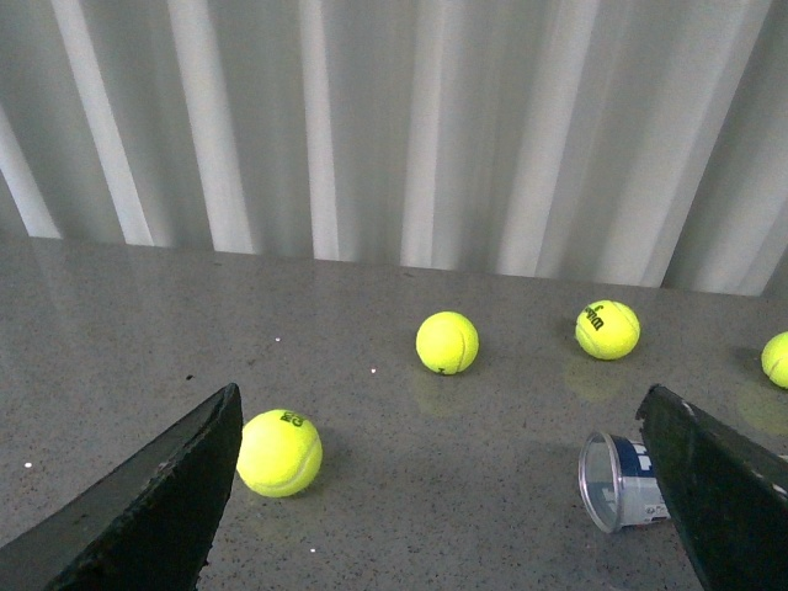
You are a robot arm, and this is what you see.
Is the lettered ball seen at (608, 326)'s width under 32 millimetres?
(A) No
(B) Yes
A
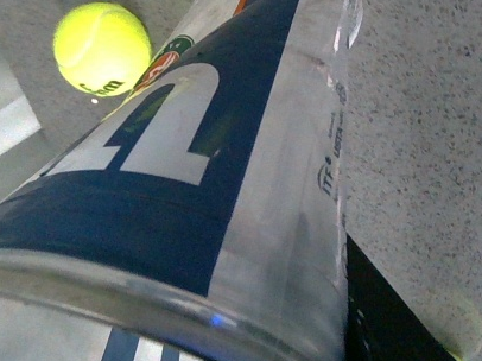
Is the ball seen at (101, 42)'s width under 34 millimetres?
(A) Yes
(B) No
B
